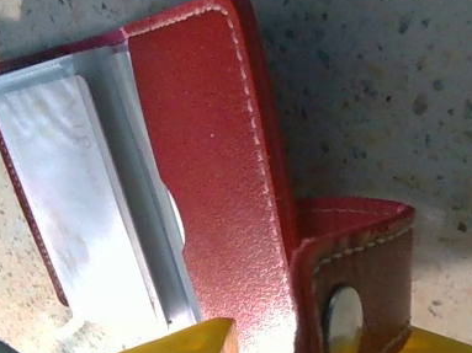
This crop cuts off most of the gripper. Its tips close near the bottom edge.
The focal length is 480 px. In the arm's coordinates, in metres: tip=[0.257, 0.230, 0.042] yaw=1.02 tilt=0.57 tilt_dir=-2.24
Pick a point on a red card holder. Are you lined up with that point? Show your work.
Red card holder: pixel (269, 256)
Going straight down, the gripper lands at: (370, 259)
Error right in the image ≈ -0.011 m
Error up in the image ≈ 0.012 m
Image right, in the arm's axes = (cos(yaw), sin(yaw)) = (cos(1.02), sin(1.02)) = (0.523, 0.852)
Image up, in the arm's axes = (-sin(yaw), cos(yaw)) = (-0.852, 0.523)
Move = error right × image right + error up × image up = -0.011 × (0.523, 0.852) + 0.012 × (-0.852, 0.523) = (-0.016, -0.003) m
New position = tip + move = (0.257, 0.230) + (-0.016, -0.003) = (0.241, 0.227) m
Distance to move = √((-0.016)² + (-0.003)²) = 0.016 m
Lined up (within 0.02 m)? 0.016 < 0.02, so yes
